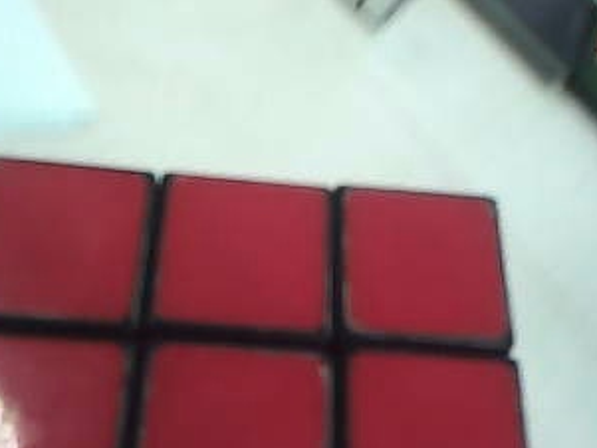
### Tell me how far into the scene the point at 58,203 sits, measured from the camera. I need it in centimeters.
approximately 8.9 centimeters

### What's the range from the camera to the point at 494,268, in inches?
approximately 3.7 inches

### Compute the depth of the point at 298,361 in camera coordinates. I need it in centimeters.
approximately 8.6 centimeters

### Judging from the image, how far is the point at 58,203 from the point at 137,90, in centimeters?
approximately 26.2 centimeters

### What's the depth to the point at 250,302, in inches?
approximately 3.5 inches

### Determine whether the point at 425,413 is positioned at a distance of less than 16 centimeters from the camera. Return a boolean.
true

